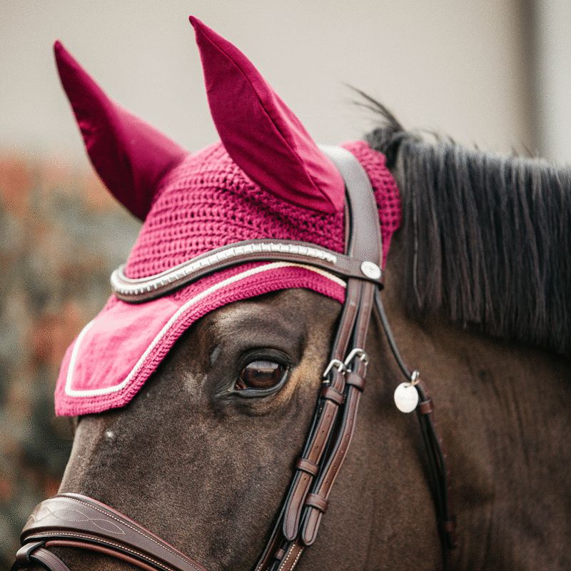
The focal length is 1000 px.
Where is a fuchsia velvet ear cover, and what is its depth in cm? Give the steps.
Position in the image: (204, 216)
Edge pixels: (58, 413), (287, 108)
Size in the image = √((287 - 58)² + (413 - 108)²) = 381 px
Actual size ≈ 30.0 cm
Distance from the camera = focal length × actual size / size in the image = 1000 × 30.0 / 381 = 78.7 cm
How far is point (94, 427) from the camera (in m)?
0.745
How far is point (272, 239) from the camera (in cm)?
77.7
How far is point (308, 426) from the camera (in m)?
0.754
